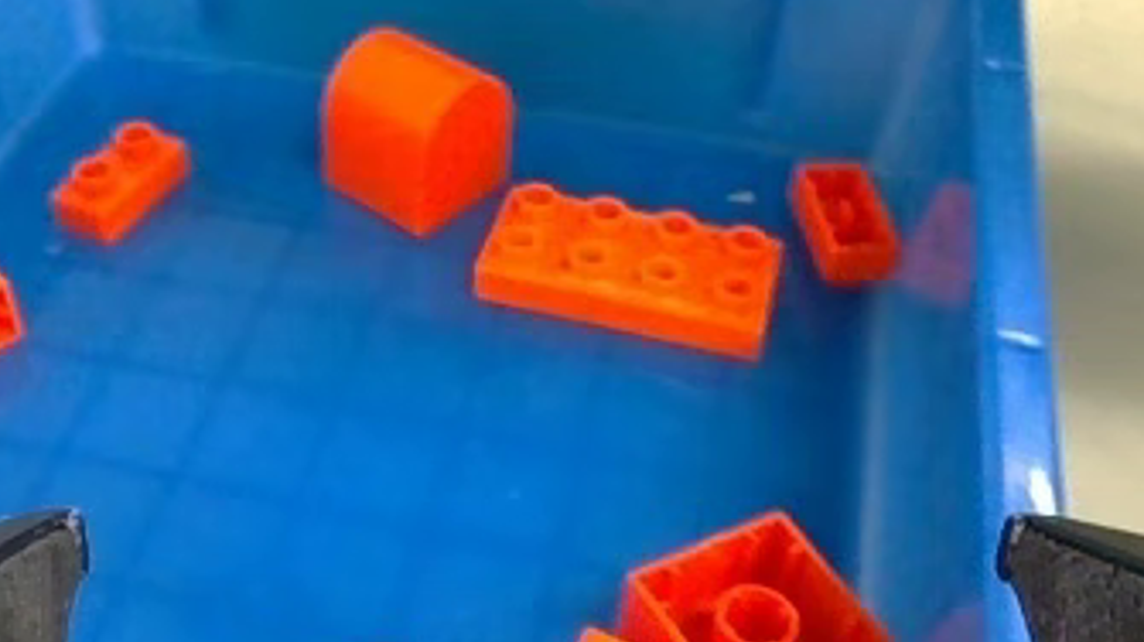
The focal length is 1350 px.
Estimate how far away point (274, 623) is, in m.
0.231
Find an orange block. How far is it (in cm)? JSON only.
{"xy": [684, 281], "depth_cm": 27.6}
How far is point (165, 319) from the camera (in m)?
0.280
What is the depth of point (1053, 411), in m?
0.192
